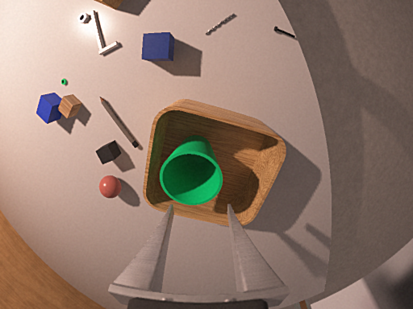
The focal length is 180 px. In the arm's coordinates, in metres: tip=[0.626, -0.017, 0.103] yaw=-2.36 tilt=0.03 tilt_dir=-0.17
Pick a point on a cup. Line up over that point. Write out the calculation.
Cup: at (192, 172)
Where the gripper would land: (203, 159)
Offset right in the picture ≈ -0.015 m
Offset up in the picture ≈ -0.009 m
Picture right, in the arm's axes = (cos(yaw), sin(yaw)) = (cos(-2.36), sin(-2.36)) = (-0.710, -0.704)
Picture up, in the arm's axes = (-sin(yaw), cos(yaw)) = (0.704, -0.710)
Move = offset right · picture right + offset up · picture up = -0.015 · (-0.710, -0.704) + (-0.009) · (0.704, -0.710) = (0.004, 0.017) m
Goal = tip + move = (0.626, -0.017) + (0.004, 0.017) = (0.630, 0.000) m
Distance to move = √(0.004² + 0.017²) = 0.017 m
Lined up before moving (within 0.02 m)? 0.017 < 0.02, so yes
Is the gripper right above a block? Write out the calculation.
Block: at (108, 152)
Where the gripper would land: (203, 159)
Offset right in the picture ≈ -0.141 m
Offset up in the picture ≈ 0.019 m
Picture right, in the arm's axes = (cos(yaw), sin(yaw)) = (cos(-2.36), sin(-2.36)) = (-0.710, -0.704)
Picture up, in the arm's axes = (-sin(yaw), cos(yaw)) = (0.704, -0.710)
Move = offset right · picture right + offset up · picture up = -0.141 · (-0.710, -0.704) + 0.019 · (0.704, -0.710) = (0.113, 0.086) m
Goal = tip + move = (0.626, -0.017) + (0.113, 0.086) = (0.739, 0.069) m
Distance to move = √(0.113² + 0.086²) = 0.142 m
Lined up (within 0.02 m)? 0.142 ≥ 0.02, so no
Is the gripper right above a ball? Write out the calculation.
Ball: at (110, 186)
Where the gripper would land: (203, 159)
Offset right in the picture ≈ -0.149 m
Offset up in the picture ≈ -0.037 m
Picture right, in the arm's axes = (cos(yaw), sin(yaw)) = (cos(-2.36), sin(-2.36)) = (-0.710, -0.704)
Picture up, in the arm's axes = (-sin(yaw), cos(yaw)) = (0.704, -0.710)
Move = offset right · picture right + offset up · picture up = -0.149 · (-0.710, -0.704) + (-0.037) · (0.704, -0.710) = (0.080, 0.131) m
Goal = tip + move = (0.626, -0.017) + (0.080, 0.131) = (0.706, 0.114) m
Distance to move = √(0.080² + 0.131²) = 0.153 m
Lined up (within 0.02 m)? 0.153 ≥ 0.02, so no
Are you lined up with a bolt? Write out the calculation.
Bolt: at (282, 32)
Where the gripper would land: (203, 159)
Offset right in the picture ≈ 0.111 m
Offset up in the picture ≈ 0.190 m
Picture right, in the arm's axes = (cos(yaw), sin(yaw)) = (cos(-2.36), sin(-2.36)) = (-0.710, -0.704)
Picture up, in the arm's axes = (-sin(yaw), cos(yaw)) = (0.704, -0.710)
Move = offset right · picture right + offset up · picture up = 0.111 · (-0.710, -0.704) + 0.190 · (0.704, -0.710) = (0.055, -0.213) m
Goal = tip + move = (0.626, -0.017) + (0.055, -0.213) = (0.681, -0.230) m
Distance to move = √(0.055² + (-0.213)²) = 0.220 m
Lined up (within 0.02 m)? 0.220 ≥ 0.02, so no
